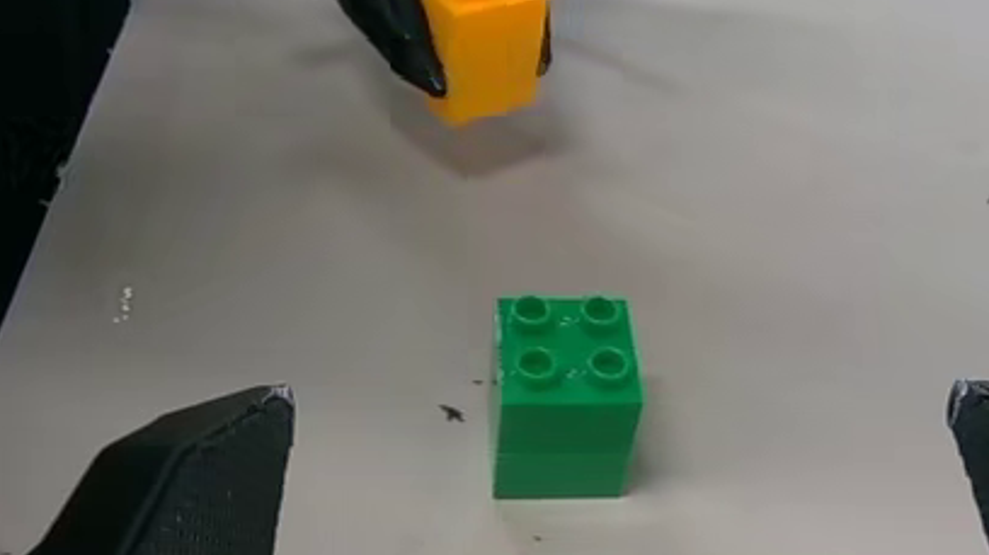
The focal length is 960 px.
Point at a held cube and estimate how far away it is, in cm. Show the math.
Pixel: (476, 18)
Edge pixels: (432, 35), (549, 15)
Apparent span = √((549 − 432)² + (35 − 15)²) = 119 px
Physical span ≈ 3.4 cm
Distance = focal length × physical span ÷ apparent span = 960 × 3.4 ÷ 119 = 27.4 cm
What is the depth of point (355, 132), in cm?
29.3
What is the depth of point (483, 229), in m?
0.269
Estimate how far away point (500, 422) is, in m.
0.198
